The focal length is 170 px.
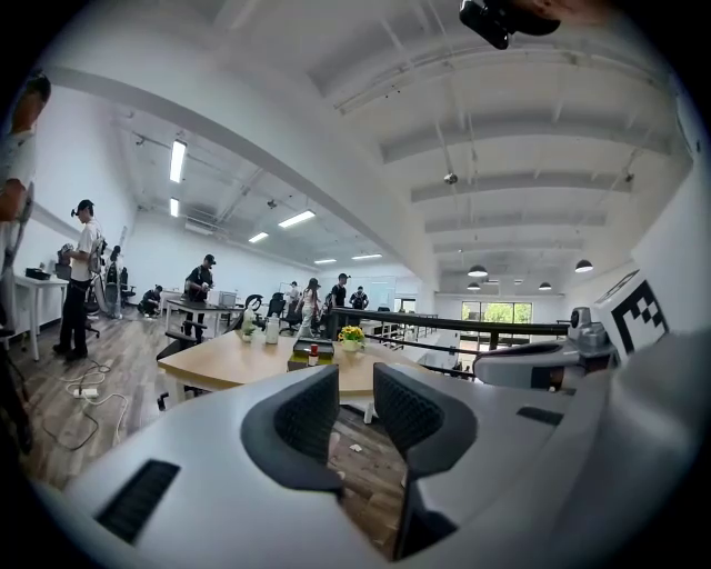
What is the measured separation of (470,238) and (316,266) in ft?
18.788

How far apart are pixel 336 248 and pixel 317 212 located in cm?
217.8

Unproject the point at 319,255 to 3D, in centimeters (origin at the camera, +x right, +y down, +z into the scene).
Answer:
(-149.4, -120.4, 662.4)

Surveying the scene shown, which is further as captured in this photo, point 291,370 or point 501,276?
point 501,276

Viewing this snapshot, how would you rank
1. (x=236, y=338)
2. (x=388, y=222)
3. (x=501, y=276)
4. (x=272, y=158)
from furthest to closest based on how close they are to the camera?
(x=501, y=276) → (x=388, y=222) → (x=272, y=158) → (x=236, y=338)

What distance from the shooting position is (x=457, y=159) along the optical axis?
7.638 ft

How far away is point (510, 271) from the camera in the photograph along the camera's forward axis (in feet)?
17.053

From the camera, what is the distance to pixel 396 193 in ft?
9.883

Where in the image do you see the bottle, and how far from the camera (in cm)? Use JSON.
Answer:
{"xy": [313, 355], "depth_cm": 68.5}

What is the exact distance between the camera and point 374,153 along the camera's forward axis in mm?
2282

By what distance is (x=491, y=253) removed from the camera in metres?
5.192

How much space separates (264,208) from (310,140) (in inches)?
144.00

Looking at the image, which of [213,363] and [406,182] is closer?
[213,363]

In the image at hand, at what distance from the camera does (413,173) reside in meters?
2.901

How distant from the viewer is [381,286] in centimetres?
599.4

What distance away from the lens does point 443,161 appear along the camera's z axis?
8.000 feet

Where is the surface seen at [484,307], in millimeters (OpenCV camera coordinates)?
(4961, 871, 5529)

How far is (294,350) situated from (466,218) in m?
5.135
